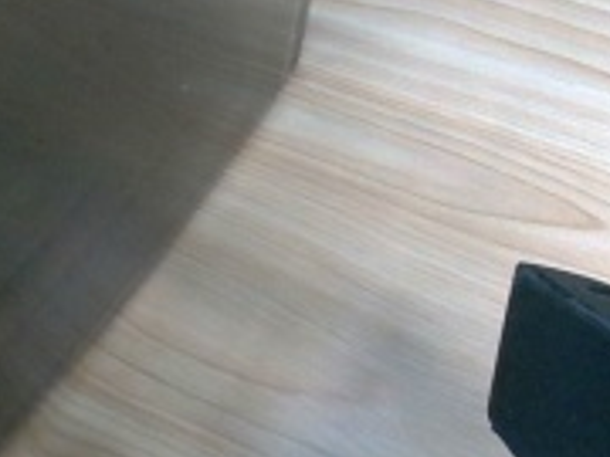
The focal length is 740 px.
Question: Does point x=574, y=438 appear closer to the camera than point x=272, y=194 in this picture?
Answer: yes

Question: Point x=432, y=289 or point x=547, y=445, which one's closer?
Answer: point x=547, y=445

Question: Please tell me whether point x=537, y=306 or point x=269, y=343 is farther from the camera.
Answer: point x=269, y=343

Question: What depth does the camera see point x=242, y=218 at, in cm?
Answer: 17.7 centimeters

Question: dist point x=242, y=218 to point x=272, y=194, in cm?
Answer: 1.0 centimeters

